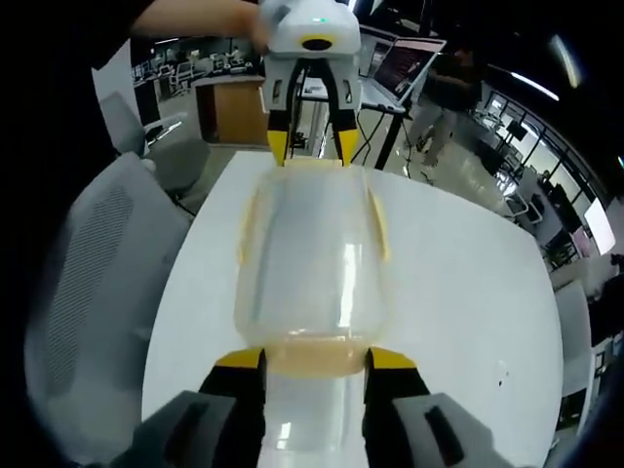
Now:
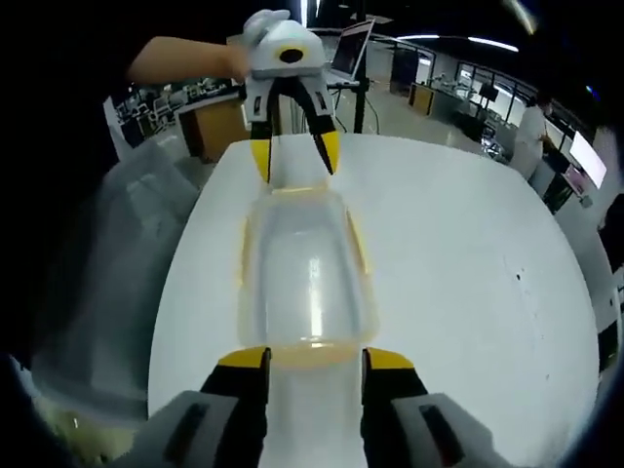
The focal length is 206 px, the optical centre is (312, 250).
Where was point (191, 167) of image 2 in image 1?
[196, 150]
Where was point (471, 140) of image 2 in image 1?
[487, 173]
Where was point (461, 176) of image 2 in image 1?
[483, 253]
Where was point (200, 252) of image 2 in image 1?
[185, 324]
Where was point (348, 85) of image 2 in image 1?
[392, 110]
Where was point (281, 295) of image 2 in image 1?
[271, 401]
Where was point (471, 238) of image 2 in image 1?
[472, 343]
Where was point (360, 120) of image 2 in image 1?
[389, 145]
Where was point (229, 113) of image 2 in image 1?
[248, 97]
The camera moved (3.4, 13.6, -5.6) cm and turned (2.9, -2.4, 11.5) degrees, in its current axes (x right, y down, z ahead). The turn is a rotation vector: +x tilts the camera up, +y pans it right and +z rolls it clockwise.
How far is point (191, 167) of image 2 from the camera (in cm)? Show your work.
Match in image 1: (196, 150)
Lens distortion: too large to triangulate
Depth ~ 101.4 cm
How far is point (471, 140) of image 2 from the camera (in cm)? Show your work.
Match in image 1: (487, 173)
Lens distortion: too large to triangulate
Depth ~ 285.3 cm
